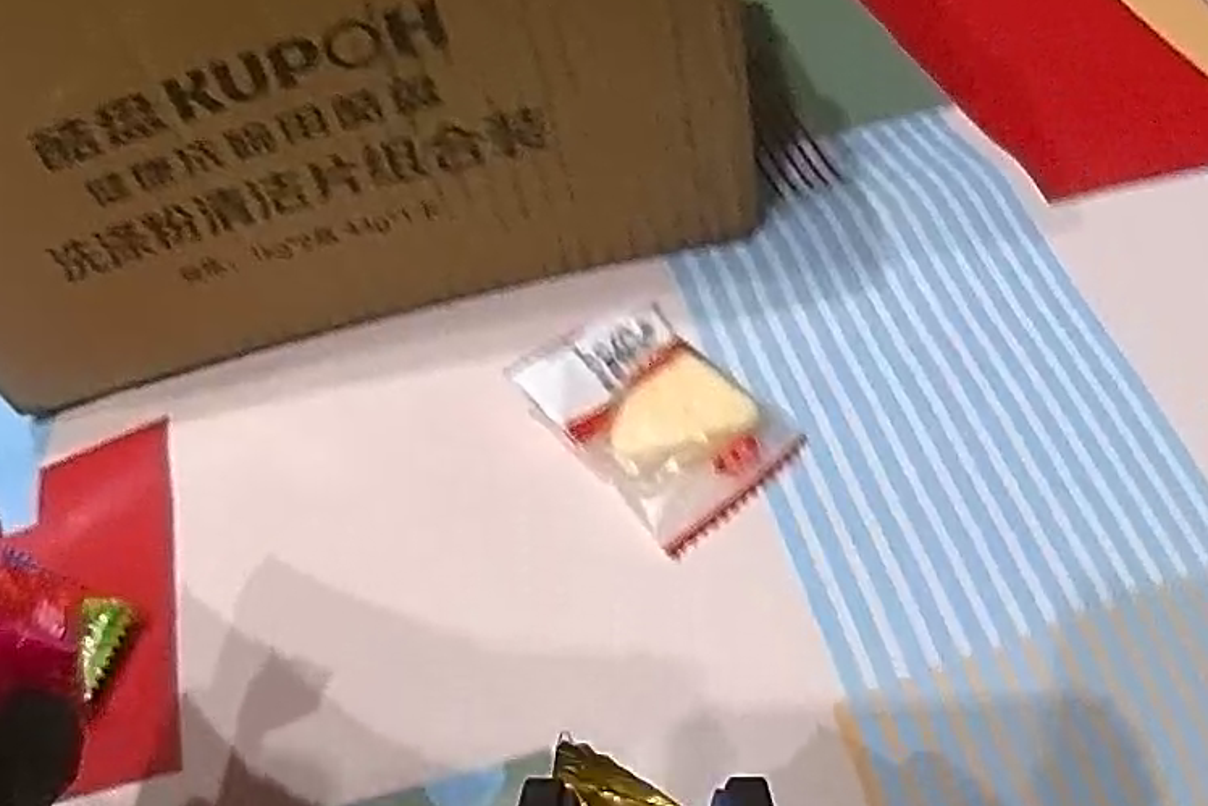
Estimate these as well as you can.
For the cardboard box at (x=344, y=5) to get to the cheese packet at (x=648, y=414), it must be dragged across the image to the right.
Sliding the cardboard box at (x=344, y=5) over to the cheese packet would move it in the image in this vertical direction: down.
